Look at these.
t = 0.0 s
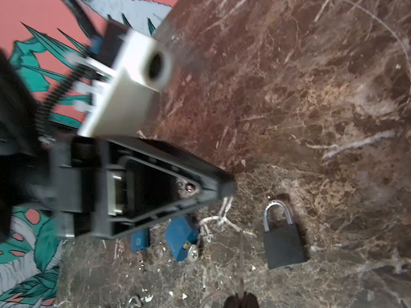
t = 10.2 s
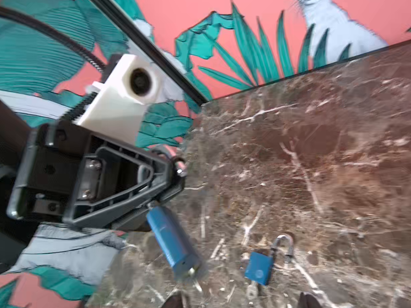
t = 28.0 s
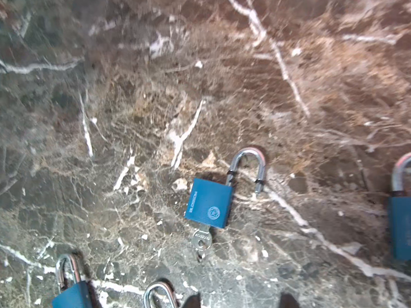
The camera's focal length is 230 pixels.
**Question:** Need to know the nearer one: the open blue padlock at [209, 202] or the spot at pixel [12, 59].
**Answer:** the open blue padlock at [209, 202]

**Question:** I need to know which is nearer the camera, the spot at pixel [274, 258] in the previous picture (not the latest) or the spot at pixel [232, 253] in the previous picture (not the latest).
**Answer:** the spot at pixel [274, 258] in the previous picture (not the latest)

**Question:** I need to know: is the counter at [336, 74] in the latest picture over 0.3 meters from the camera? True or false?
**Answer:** false

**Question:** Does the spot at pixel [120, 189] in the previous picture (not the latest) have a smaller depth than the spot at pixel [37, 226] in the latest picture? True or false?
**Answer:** true

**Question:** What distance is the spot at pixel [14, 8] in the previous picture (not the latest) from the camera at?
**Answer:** 0.662 meters

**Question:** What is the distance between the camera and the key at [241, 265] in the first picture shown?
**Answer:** 0.202 meters

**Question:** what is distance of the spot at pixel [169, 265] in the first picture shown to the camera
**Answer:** 0.293 meters

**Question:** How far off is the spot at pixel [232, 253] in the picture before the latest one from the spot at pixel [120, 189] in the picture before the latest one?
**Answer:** 0.236 meters

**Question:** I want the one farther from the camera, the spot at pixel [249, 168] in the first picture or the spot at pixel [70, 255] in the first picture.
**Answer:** the spot at pixel [70, 255] in the first picture

